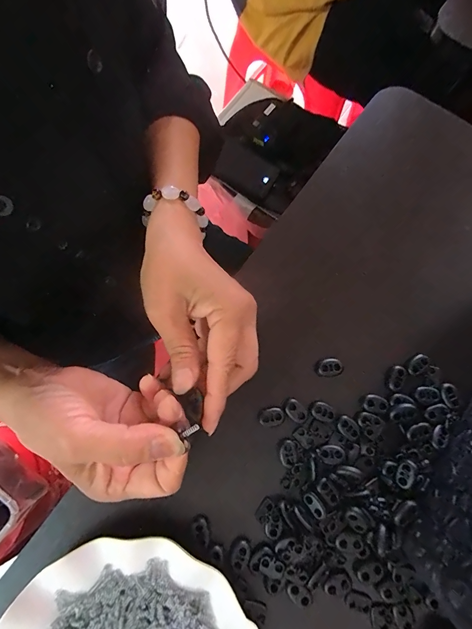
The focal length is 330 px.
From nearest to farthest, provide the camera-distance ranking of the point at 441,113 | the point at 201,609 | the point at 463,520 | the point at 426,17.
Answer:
1. the point at 463,520
2. the point at 201,609
3. the point at 441,113
4. the point at 426,17

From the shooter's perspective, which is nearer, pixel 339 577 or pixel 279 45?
pixel 339 577

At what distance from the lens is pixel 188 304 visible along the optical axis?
22.0 centimetres

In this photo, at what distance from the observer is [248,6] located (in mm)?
615

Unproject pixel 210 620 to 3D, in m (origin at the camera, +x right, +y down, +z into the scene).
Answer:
(-0.018, 0.215, 0.229)

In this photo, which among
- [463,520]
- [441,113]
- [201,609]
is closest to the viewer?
[463,520]

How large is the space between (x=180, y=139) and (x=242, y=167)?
36.1 centimetres

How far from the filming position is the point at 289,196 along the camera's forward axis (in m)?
0.615

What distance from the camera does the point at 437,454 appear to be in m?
0.254

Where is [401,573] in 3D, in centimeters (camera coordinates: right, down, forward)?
(12.4, 19.4, 24.4)

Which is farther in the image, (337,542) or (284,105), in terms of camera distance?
(284,105)

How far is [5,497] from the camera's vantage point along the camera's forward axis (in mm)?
492

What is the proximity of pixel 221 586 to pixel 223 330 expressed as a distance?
0.184m

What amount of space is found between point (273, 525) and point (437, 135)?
411 mm

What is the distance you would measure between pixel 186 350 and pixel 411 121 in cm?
34.1

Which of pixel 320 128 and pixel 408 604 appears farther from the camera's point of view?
pixel 320 128

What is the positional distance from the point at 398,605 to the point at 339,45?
870 millimetres

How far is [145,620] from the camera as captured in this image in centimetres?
22.5

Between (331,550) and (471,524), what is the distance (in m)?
0.100

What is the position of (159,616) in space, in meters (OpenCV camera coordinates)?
(-0.053, 0.208, 0.224)

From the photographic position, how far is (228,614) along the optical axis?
22.7 cm

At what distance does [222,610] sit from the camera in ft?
0.750

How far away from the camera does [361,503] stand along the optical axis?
0.247 metres
